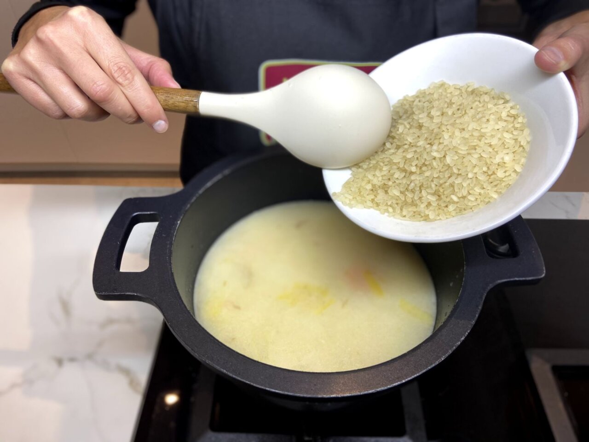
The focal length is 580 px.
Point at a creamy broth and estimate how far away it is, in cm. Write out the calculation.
Location: (313, 291)
Edge pixels: (198, 275), (435, 307)
Size in pixels = √((435 − 198)² + (307 − 275)²) = 239 px
Physical size ≈ 20.2 cm
Depth = focal length × physical size / size in pixels = 580 × 20.2 / 239 = 49.0 cm
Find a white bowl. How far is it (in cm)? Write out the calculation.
Location: (498, 76)
Edge pixels: (387, 237), (535, 49)
Size in pixels = √((535 − 387)² + (237 − 49)²) = 239 px
Physical size ≈ 16.5 cm
Depth = focal length × physical size / size in pixels = 580 × 16.5 / 239 = 40.0 cm
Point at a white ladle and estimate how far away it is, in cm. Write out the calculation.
Location: (300, 111)
Edge pixels: (0, 84), (389, 120)
Size in pixels = √((389 − 0)² + (120 − 84)²) = 391 px
Physical size ≈ 27.5 cm
Depth = focal length × physical size / size in pixels = 580 × 27.5 / 391 = 40.8 cm
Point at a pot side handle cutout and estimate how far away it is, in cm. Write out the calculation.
Location: (138, 247)
Edge pixels: (129, 271), (147, 222)
Size in pixels = √((147 − 129)² + (271 − 222)²) = 52 px
Physical size ≈ 4.6 cm
Depth = focal length × physical size / size in pixels = 580 × 4.6 / 52 = 51.3 cm
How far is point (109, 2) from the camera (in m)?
0.545
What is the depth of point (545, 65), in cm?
38.2
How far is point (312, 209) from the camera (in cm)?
57.1
